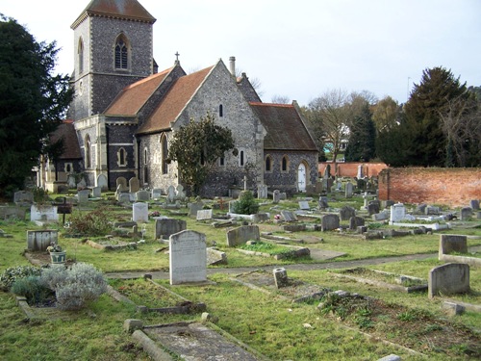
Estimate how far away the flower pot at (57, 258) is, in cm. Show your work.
Endpoints: (50, 257), (66, 257)
Physical size ≈ 33.8 cm
Size in pixels = 66 − 50 = 16 px
Focal length ≈ 550 px
Depth = focal length × physical size ÷ size in pixels = 550 × 33.8 ÷ 16 = 1161.9 cm
